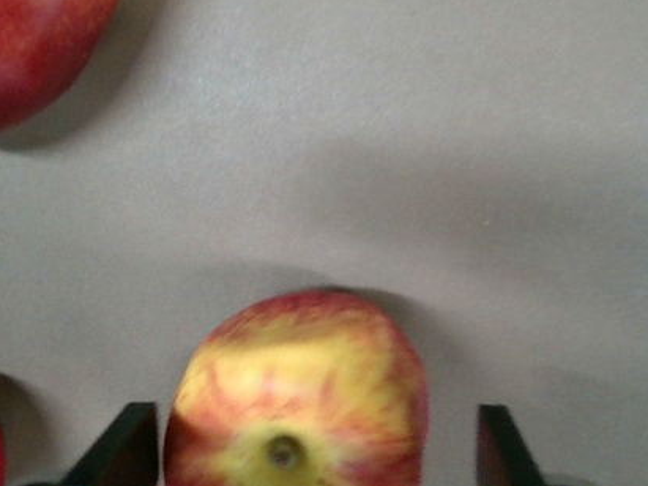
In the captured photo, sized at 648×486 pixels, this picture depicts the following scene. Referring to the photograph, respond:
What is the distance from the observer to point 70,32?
6.42 inches

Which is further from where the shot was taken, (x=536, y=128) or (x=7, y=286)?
(x=7, y=286)

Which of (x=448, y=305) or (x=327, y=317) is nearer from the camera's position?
(x=327, y=317)

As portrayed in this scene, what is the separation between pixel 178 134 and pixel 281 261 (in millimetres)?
52

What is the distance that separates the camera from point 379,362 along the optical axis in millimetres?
149

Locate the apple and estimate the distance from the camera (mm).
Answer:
[295, 434], 141 mm

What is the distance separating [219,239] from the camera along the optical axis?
7.84 inches

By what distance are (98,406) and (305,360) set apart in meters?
0.10

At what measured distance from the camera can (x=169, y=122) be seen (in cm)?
19.6

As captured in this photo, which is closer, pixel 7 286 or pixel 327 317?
pixel 327 317

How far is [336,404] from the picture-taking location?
0.459 ft

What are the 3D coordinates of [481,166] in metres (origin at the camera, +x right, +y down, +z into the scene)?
(0.048, -0.023, 0.184)

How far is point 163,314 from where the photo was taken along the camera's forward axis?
206mm

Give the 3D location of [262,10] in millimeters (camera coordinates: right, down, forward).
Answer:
(-19, -72, 186)

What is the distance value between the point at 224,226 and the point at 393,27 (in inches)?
3.21

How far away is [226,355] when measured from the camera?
151 millimetres

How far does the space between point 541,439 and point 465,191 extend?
83 mm

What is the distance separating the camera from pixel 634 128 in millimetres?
175
